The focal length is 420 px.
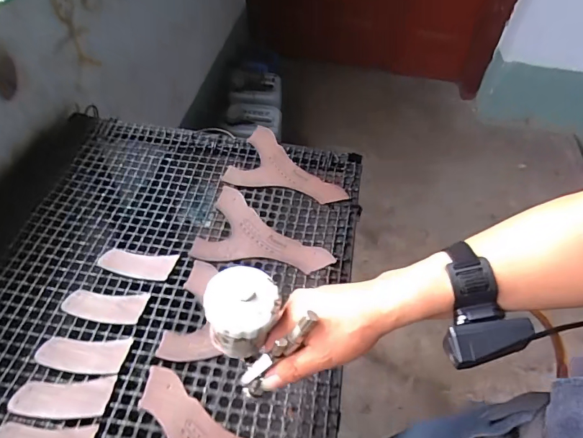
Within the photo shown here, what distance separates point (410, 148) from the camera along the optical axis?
192.1 centimetres

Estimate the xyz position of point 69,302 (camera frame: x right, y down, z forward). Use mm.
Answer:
(-313, 118, 587)

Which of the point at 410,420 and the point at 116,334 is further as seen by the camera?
the point at 410,420

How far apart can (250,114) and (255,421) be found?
1225 mm

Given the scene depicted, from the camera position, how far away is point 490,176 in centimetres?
189.9

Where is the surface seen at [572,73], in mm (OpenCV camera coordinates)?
(1335, -689, 1980)

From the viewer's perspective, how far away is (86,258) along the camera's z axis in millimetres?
646

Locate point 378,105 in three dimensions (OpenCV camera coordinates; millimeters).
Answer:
(425, -555, 2041)

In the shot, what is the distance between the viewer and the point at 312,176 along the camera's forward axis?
2.489ft

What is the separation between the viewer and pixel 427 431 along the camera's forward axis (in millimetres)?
507

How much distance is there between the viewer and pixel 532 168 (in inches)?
76.21

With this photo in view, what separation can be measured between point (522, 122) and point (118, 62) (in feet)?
6.154

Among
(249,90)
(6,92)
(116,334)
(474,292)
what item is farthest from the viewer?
(249,90)

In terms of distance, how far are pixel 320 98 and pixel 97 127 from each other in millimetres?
1258

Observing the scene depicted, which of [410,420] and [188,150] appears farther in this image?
[410,420]

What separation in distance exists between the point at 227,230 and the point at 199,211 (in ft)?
0.218

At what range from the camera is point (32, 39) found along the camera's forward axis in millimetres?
718

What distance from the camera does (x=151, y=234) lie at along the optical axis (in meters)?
0.682

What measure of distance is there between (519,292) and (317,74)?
66.11 inches

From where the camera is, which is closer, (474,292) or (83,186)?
(474,292)

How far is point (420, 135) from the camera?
1.998 metres

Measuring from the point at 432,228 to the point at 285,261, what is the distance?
1174mm

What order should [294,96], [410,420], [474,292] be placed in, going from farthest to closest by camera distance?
[294,96] → [410,420] → [474,292]
